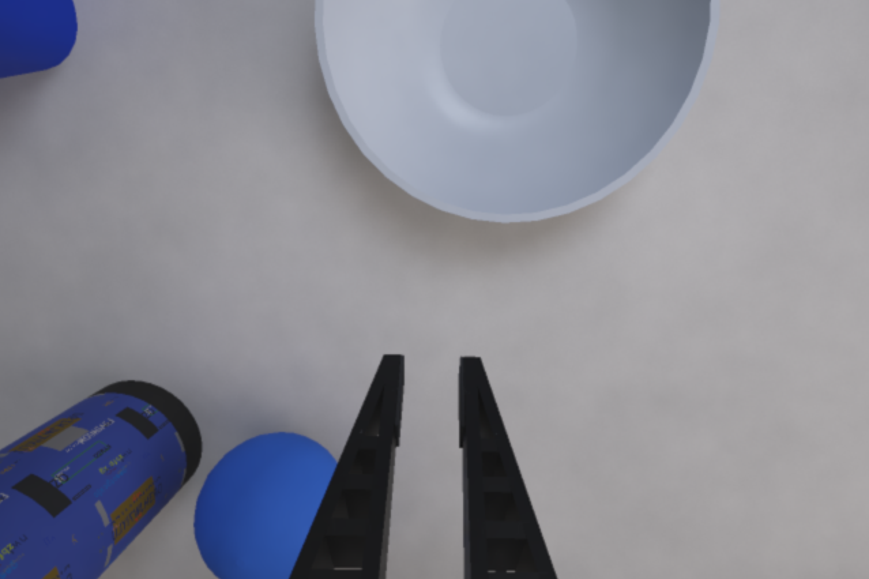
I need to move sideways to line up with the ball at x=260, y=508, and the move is 72 mm left.
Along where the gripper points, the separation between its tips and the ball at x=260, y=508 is 17 mm.
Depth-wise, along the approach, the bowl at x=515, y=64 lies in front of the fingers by 145 mm.
